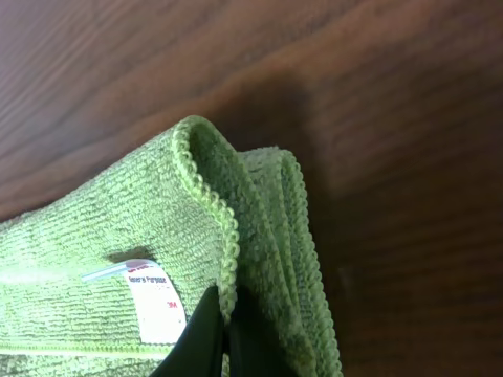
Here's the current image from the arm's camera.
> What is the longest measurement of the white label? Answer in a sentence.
I'd put the white label at 1.2 inches.
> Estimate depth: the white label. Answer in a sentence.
Its depth is about 4.9 inches.
